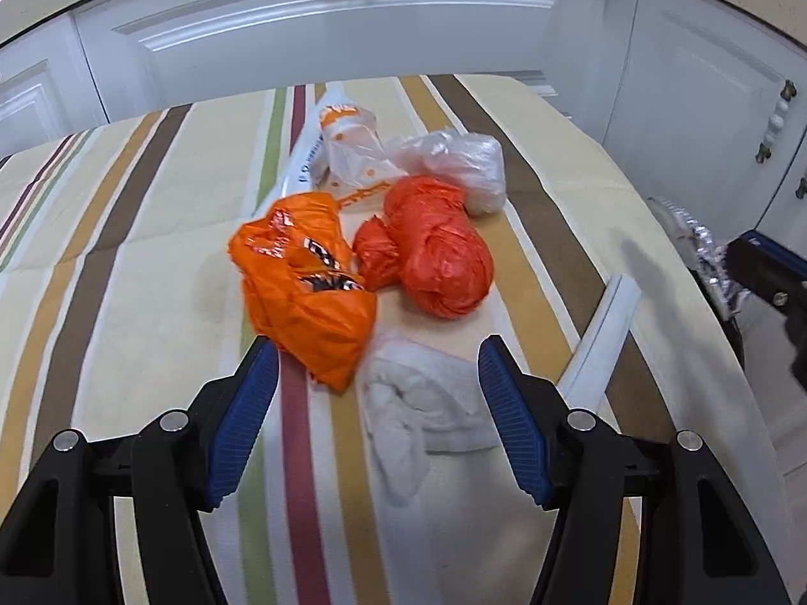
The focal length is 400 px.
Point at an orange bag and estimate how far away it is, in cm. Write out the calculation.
Pixel: (305, 301)
Opposite edges: (250, 320), (357, 276)
Size in the image = √((357 - 250)² + (320 - 276)²) = 116 px
Actual size ≈ 4.8 cm
Distance from the camera = focal length · actual size / size in the image = 400 · 4.8 / 116 = 16.6 cm
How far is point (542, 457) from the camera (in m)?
0.067
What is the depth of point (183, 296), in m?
0.196
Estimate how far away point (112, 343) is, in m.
0.173
